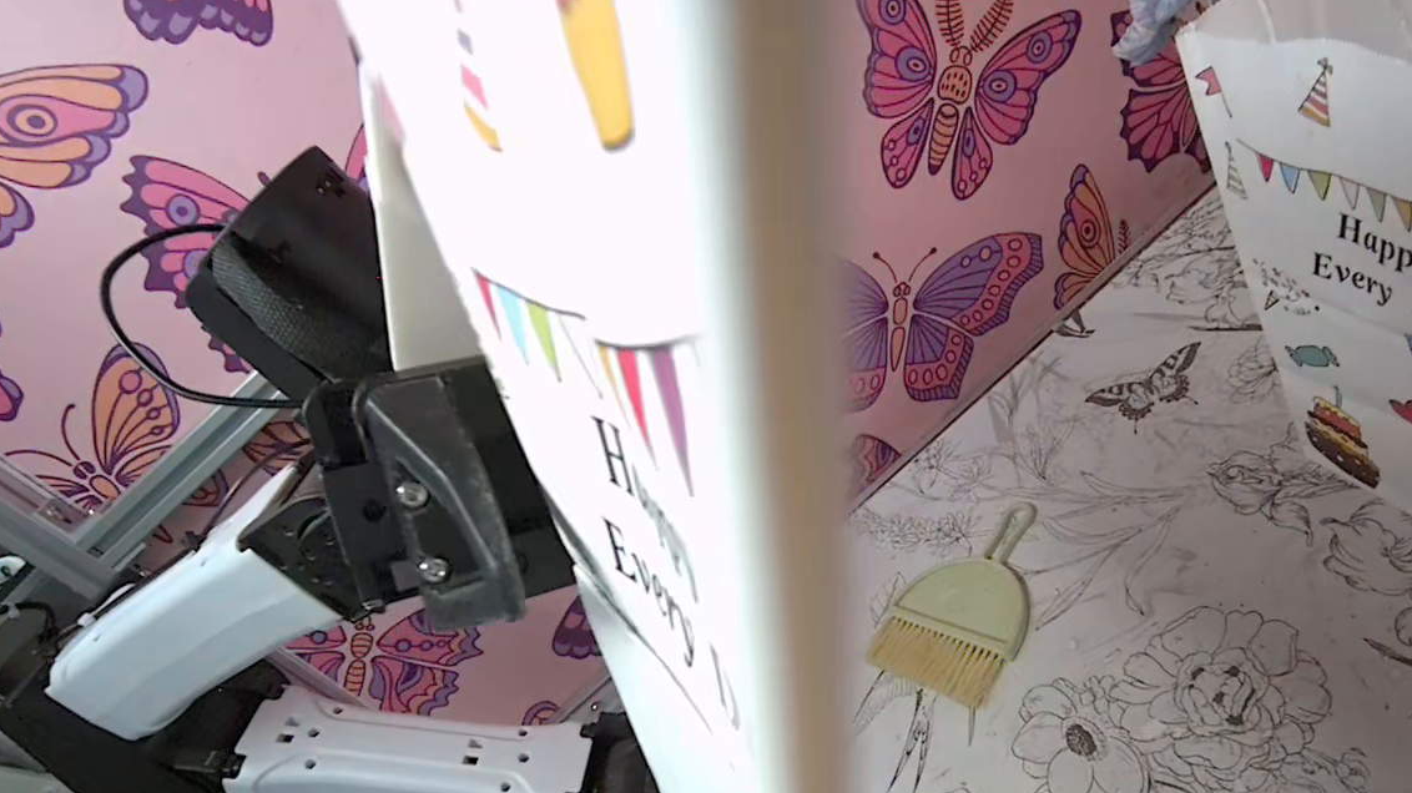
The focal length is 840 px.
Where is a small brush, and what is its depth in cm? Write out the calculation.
Location: (954, 617)
Edges: (918, 687), (1029, 508)
Size in the image = sqrt((1029 - 918)^2 + (687 - 508)^2) = 211 px
Actual size: about 15.7 cm
Distance from the camera = focal length * actual size / size in the image = 840 * 15.7 / 211 = 62.5 cm
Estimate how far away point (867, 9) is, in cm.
68.6
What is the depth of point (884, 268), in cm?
77.9
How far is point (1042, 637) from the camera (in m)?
0.568
